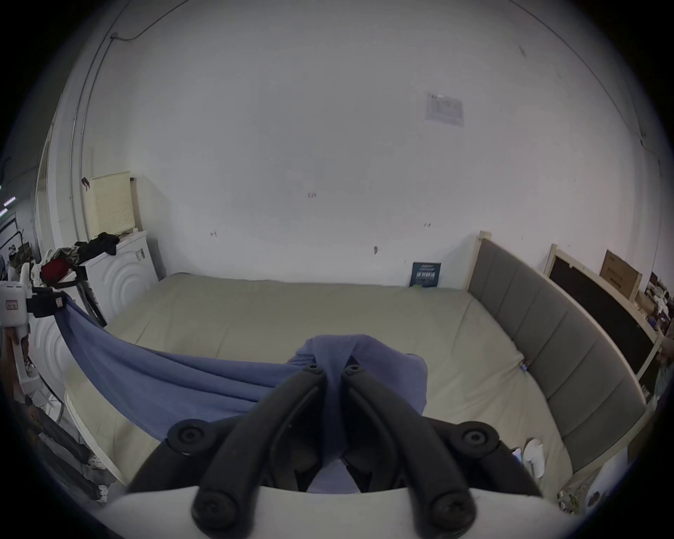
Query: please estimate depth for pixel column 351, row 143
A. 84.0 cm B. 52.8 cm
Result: A. 84.0 cm
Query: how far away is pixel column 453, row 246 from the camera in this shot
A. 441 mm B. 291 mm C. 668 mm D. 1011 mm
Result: D. 1011 mm
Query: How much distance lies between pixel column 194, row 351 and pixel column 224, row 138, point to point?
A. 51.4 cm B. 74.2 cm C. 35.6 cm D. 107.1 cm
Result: D. 107.1 cm
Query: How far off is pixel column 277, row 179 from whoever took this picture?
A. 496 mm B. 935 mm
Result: B. 935 mm
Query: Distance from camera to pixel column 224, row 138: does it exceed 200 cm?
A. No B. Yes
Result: A. No
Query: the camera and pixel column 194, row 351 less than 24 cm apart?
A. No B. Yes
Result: A. No
